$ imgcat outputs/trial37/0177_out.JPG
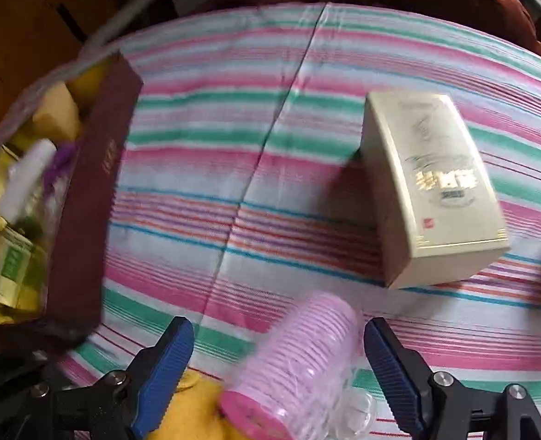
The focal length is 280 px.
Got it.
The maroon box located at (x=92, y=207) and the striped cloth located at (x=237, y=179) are one hundred eleven millimetres apart.
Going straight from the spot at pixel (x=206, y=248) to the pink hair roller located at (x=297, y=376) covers one hundred four millimetres.
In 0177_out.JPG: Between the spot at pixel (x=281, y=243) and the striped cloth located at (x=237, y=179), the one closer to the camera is the spot at pixel (x=281, y=243).
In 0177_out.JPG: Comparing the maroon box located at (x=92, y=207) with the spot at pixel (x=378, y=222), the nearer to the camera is the spot at pixel (x=378, y=222).
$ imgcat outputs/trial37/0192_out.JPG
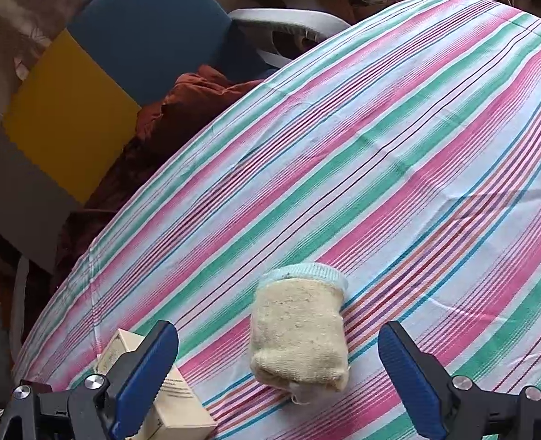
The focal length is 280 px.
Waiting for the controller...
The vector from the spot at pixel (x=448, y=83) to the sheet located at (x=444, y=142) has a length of eighty-four millimetres.
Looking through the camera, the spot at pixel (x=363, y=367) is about one hundred forty-four millimetres away.
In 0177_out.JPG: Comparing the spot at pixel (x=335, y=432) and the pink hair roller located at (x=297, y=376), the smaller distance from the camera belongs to the pink hair roller located at (x=297, y=376).
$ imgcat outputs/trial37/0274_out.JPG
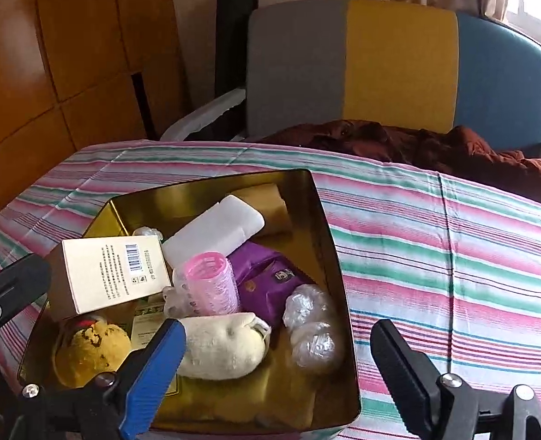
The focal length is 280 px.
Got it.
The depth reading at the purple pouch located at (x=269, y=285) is two hundred twenty-seven millimetres.
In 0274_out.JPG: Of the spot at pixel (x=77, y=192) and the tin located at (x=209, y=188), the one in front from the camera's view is the tin located at (x=209, y=188).
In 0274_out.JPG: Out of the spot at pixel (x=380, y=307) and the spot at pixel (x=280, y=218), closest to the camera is the spot at pixel (x=380, y=307).
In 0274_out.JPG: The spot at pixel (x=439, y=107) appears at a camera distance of seven hundred forty-eight millimetres.
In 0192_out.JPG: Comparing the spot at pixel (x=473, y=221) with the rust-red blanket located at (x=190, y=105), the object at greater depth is the rust-red blanket located at (x=190, y=105).
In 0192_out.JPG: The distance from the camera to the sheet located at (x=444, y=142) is one hundred eighty-eight millimetres.
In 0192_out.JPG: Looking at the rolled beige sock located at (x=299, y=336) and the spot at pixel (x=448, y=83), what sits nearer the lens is the rolled beige sock located at (x=299, y=336).
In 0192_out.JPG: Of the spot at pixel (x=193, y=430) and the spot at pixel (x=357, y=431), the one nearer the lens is the spot at pixel (x=357, y=431).
